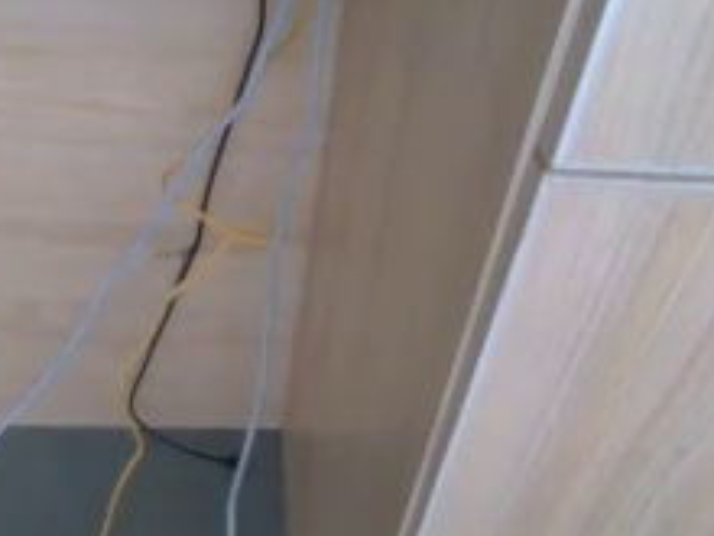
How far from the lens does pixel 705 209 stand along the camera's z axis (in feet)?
1.347

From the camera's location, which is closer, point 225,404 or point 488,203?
point 488,203

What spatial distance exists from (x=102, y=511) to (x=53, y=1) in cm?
53.4

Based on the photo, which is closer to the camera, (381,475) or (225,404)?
(381,475)

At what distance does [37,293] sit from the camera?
41.19 inches

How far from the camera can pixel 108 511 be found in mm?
1111

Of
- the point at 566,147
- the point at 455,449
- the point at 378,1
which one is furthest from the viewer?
the point at 378,1

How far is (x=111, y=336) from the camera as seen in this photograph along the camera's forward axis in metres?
1.093

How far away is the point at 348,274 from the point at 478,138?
1.078 feet

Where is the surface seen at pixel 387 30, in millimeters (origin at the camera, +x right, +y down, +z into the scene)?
(17, -140, 669)

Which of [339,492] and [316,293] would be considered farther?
[316,293]

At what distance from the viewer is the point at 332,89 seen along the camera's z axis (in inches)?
34.71

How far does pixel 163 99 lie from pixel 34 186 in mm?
153

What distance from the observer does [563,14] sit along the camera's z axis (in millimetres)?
359

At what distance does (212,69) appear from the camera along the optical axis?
890mm

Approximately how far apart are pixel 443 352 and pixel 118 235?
0.571m

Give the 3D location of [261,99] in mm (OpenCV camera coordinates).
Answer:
(-80, -135, 904)

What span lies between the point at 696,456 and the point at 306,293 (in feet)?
1.788

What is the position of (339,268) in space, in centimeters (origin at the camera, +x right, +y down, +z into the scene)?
(-1.4, 0.3, 80.9)

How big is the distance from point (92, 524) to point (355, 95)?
0.572m

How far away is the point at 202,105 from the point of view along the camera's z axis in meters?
0.912

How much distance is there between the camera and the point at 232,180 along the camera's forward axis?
0.960 metres

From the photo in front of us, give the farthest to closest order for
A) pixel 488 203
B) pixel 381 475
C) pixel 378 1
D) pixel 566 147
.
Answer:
pixel 378 1 > pixel 381 475 > pixel 488 203 > pixel 566 147
